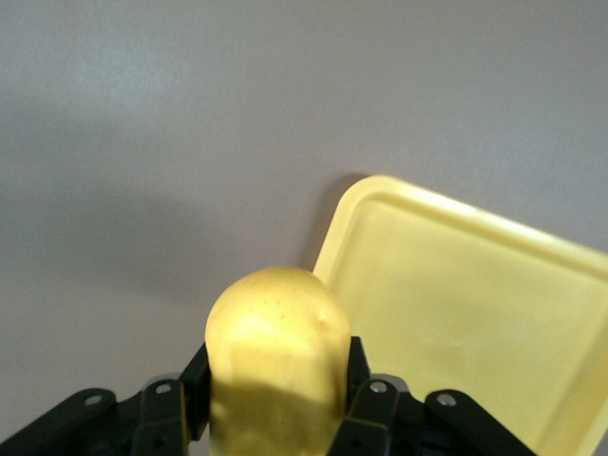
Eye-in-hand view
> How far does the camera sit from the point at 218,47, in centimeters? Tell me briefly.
The point at 218,47 lies at roughly 30.8 centimeters from the camera.
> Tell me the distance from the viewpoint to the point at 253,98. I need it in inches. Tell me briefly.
The camera is separated from the point at 253,98 by 12.4 inches.
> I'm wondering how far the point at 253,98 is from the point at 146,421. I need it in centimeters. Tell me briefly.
The straight-line distance between the point at 146,421 and the point at 253,98 is 27.6 centimeters.
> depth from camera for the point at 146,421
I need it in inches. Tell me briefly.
The z-distance from the camera to the point at 146,421 is 3.7 inches.
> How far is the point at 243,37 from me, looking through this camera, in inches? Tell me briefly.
The z-distance from the camera to the point at 243,37 is 12.1 inches.
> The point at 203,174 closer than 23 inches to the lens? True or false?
true
